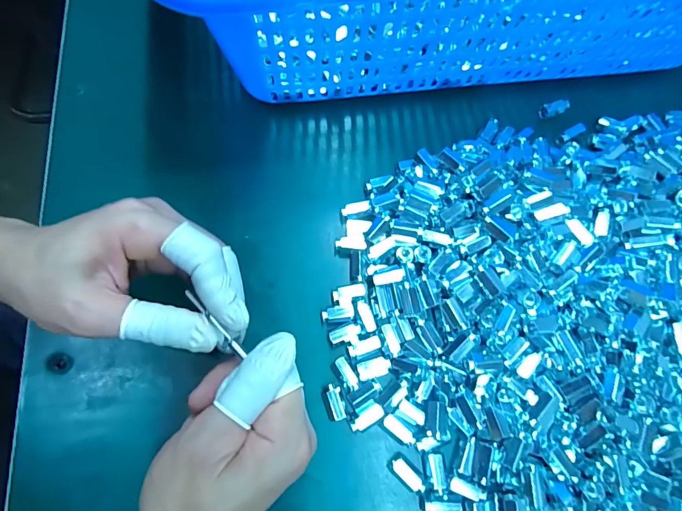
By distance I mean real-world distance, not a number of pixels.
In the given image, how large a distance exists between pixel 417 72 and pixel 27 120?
137.5cm

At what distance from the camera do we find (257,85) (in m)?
0.29

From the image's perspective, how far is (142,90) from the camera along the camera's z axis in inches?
13.07

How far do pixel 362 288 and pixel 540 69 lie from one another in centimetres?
22.7

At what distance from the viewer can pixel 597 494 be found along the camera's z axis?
0.22 m

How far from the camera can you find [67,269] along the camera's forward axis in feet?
0.60

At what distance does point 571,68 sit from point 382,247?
22.0 cm

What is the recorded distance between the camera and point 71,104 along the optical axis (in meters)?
0.32

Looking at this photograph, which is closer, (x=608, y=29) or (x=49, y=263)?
(x=49, y=263)

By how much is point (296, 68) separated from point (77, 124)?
0.624 ft

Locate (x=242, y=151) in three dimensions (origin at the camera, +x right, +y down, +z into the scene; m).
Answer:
(-0.078, -0.082, 0.315)

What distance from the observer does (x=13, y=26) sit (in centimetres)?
127.4

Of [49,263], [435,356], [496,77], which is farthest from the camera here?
[496,77]

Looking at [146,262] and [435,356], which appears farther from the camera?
[435,356]

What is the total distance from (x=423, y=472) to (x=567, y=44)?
30.8 cm

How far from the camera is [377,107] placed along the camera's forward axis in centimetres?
32.9

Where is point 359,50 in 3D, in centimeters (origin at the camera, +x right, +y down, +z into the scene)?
(1.2, -13.4, 26.1)

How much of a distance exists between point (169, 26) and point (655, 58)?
1.315 ft

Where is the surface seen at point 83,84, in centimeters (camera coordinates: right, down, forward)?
(-20.8, -13.8, 32.2)

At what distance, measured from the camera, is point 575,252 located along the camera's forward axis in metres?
0.26

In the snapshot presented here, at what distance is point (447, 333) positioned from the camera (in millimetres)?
260

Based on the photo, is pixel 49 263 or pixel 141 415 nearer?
pixel 49 263

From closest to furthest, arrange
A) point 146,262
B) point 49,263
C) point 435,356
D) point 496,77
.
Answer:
point 49,263 → point 146,262 → point 435,356 → point 496,77
